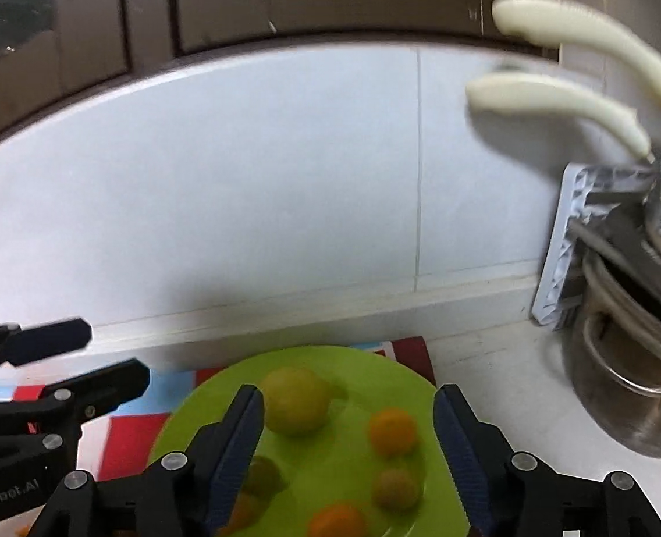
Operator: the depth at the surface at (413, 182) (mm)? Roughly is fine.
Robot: 256
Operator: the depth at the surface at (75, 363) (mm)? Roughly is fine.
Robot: 275
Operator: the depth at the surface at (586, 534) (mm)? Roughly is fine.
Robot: 51
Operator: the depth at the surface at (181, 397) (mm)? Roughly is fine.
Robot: 272
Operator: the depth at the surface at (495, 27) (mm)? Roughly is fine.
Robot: 251
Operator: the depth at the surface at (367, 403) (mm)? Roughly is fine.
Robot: 252
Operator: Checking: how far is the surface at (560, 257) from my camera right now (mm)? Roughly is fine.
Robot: 259
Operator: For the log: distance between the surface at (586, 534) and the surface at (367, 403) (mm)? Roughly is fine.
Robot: 207
